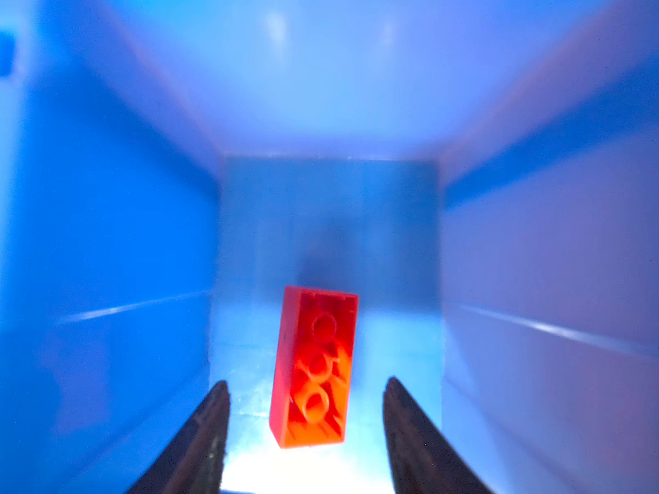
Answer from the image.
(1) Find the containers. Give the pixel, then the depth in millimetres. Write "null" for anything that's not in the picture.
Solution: 83,214, 71 millimeters
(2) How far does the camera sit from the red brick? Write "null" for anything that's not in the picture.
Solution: Approx. 121 millimeters
